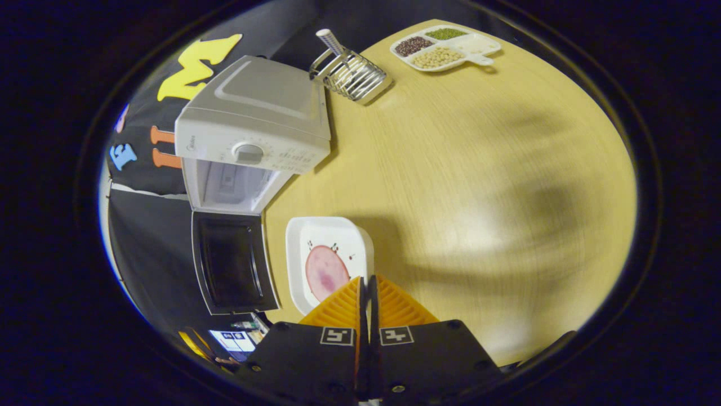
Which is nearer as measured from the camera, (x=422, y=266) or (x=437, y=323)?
(x=437, y=323)

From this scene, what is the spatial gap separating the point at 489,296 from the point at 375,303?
11.3 centimetres

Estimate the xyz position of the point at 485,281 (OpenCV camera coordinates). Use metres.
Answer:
(0.113, 0.076, 0.123)

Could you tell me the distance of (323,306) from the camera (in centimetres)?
9.7

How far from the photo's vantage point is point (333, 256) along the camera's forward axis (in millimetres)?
203

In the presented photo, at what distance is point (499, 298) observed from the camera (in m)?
0.109

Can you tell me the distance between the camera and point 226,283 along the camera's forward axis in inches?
16.62

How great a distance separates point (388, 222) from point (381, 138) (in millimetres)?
123

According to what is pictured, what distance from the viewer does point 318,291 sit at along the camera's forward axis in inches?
8.69

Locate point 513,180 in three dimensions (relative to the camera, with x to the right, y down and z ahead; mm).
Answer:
(132, -27, 115)

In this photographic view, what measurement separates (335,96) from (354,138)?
0.162 metres

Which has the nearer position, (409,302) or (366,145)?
(409,302)

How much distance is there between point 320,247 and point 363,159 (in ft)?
0.479

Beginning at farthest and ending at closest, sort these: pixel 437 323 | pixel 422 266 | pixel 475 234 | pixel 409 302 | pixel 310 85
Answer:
pixel 310 85 > pixel 422 266 > pixel 475 234 > pixel 409 302 > pixel 437 323

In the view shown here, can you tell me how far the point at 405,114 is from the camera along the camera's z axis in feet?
0.642

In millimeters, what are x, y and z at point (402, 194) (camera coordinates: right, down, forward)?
(44, -16, 195)

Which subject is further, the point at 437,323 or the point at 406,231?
the point at 406,231

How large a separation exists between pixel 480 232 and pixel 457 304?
0.085 m

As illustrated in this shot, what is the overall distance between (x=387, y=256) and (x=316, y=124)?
25.1 centimetres

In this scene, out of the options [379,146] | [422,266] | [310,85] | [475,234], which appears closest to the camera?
[475,234]

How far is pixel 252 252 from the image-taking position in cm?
50.1

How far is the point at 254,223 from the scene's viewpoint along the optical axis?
20.30 inches

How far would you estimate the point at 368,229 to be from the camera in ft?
0.737
